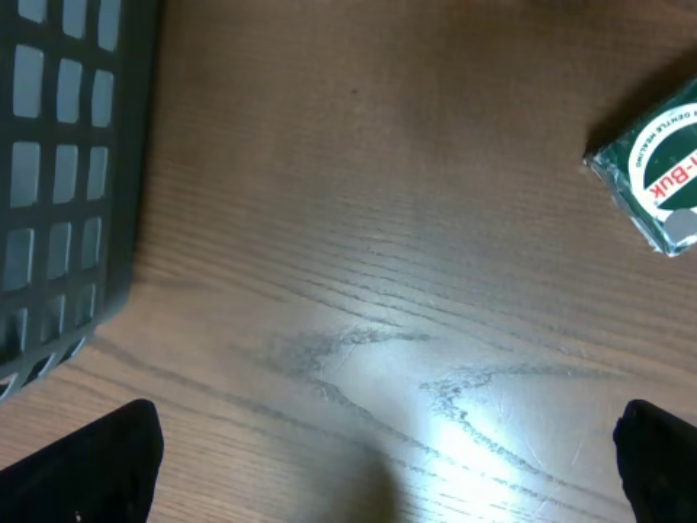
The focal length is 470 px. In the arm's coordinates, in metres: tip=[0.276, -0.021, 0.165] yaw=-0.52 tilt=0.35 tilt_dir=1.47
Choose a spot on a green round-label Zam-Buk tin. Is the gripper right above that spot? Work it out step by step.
Green round-label Zam-Buk tin: at (694, 161)
Going straight down, the gripper lands at: (428, 279)
Error right in the picture ≈ 0.123 m
Error up in the picture ≈ 0.063 m
Picture right, in the arm's axes = (cos(yaw), sin(yaw)) = (cos(-0.52), sin(-0.52)) = (0.868, -0.497)
Picture up, in the arm's axes = (-sin(yaw), cos(yaw)) = (0.497, 0.868)
Move = error right × picture right + error up × picture up = 0.123 × (0.868, -0.497) + 0.063 × (0.497, 0.868) = (0.138, -0.006) m
Target = tip + move = (0.276, -0.021) + (0.138, -0.006) = (0.414, -0.027) m
Length of the move = √(0.138² + (-0.006)²) = 0.138 m
Lined up (within 0.02 m)? 0.138 ≥ 0.02, so no
